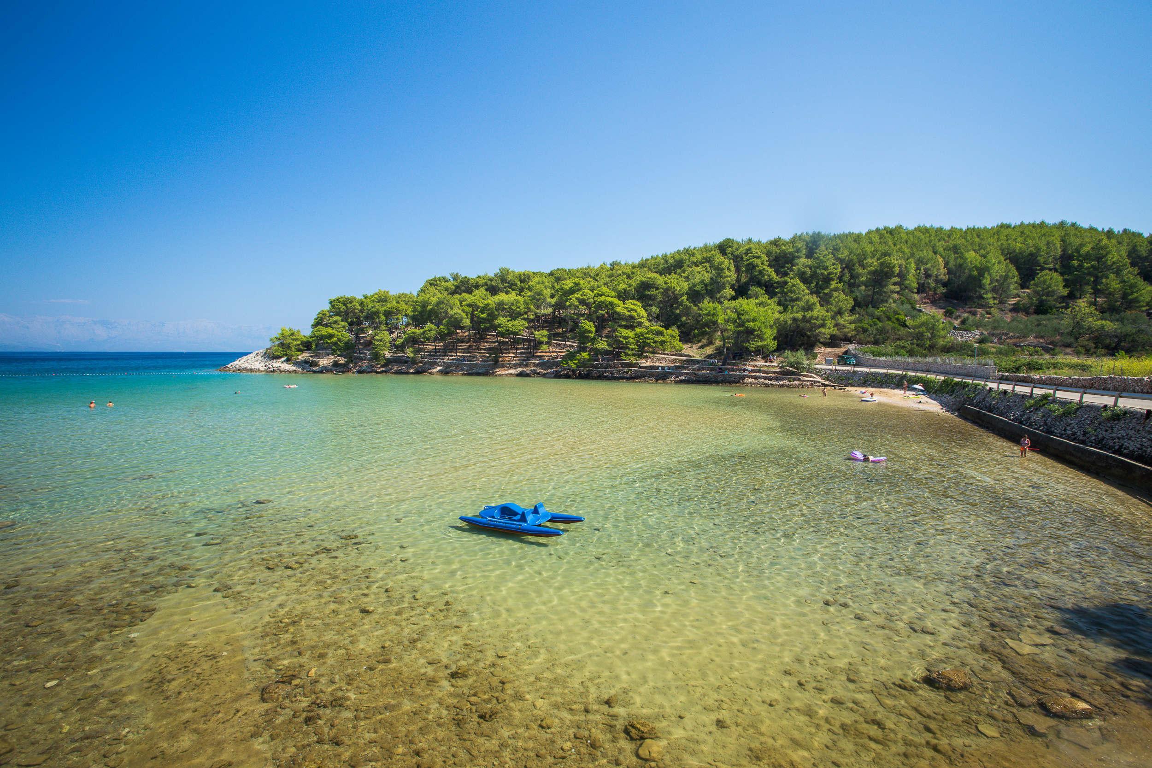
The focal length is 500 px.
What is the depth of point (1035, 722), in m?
5.453
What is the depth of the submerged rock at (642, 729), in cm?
534.0
